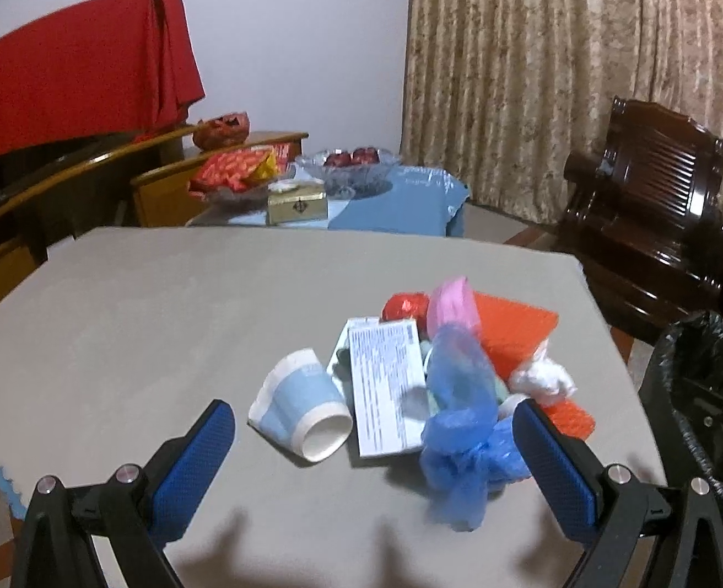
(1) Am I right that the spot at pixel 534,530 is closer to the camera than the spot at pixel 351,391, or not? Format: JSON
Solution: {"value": true}
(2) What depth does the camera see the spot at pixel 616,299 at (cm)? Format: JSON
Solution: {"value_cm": 108.9}
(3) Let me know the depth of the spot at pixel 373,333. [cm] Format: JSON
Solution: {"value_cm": 27.2}
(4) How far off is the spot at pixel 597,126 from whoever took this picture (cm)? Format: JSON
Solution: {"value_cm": 145.1}
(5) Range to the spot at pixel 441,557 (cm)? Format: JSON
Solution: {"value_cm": 17.8}
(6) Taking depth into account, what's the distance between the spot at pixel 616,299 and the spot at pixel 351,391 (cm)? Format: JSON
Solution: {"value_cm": 131.5}
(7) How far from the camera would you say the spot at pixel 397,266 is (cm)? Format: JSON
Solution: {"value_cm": 51.3}
